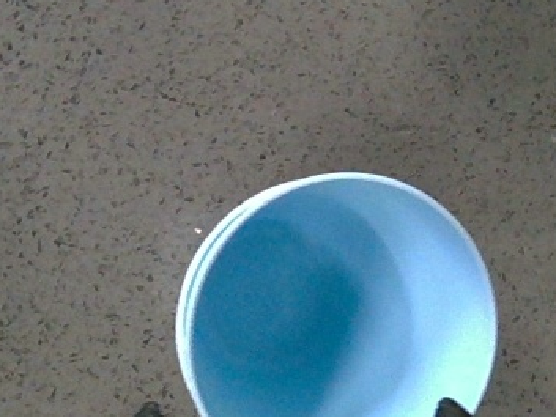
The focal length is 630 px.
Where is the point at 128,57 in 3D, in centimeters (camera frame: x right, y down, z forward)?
(-5.4, -5.4, 23.0)

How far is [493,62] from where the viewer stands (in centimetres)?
26.7

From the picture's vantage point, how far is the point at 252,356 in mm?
229

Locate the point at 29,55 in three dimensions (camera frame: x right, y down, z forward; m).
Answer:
(-0.087, -0.053, 0.221)

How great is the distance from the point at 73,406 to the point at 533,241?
197 mm

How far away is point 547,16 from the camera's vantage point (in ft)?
0.901

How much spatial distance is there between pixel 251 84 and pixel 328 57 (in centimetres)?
3.2

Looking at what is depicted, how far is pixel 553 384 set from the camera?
269 millimetres

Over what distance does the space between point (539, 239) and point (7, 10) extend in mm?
225

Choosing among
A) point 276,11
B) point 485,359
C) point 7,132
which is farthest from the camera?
point 276,11

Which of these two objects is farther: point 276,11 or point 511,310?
point 511,310

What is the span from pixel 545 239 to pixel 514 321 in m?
0.037

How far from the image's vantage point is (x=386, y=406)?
0.171 meters

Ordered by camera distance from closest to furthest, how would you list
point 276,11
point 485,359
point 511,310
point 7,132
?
point 485,359
point 7,132
point 276,11
point 511,310

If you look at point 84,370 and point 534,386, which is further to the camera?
point 534,386

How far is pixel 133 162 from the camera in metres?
0.228

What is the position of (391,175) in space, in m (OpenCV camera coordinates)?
(0.045, -0.012, 0.253)

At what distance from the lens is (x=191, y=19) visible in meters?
0.236

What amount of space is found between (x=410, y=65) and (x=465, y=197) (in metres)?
0.058

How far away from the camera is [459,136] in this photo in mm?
262

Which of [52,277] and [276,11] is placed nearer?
[52,277]

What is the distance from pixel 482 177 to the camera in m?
0.264
